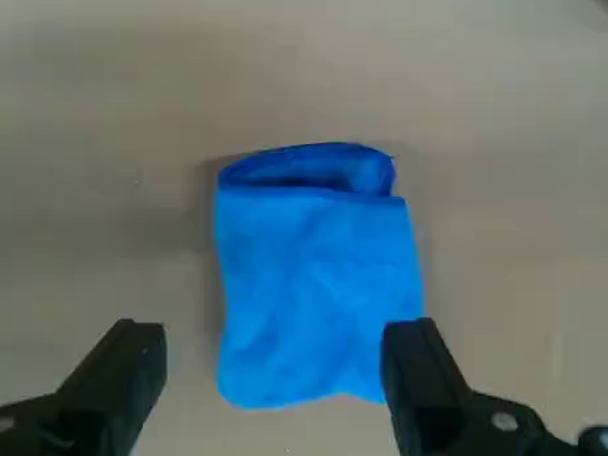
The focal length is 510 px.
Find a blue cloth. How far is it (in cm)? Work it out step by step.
Pixel: (312, 231)
Edge pixels: (222, 277), (419, 273)
Span in pixels = sqrt((419 - 222)^2 + (277 - 273)^2) = 197 px
Physical span: about 10.8 cm
Depth = focal length * physical span / span in pixels = 510 * 10.8 / 197 = 28.0 cm
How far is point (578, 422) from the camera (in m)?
0.367
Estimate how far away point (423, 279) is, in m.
0.318
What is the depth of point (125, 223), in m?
0.289
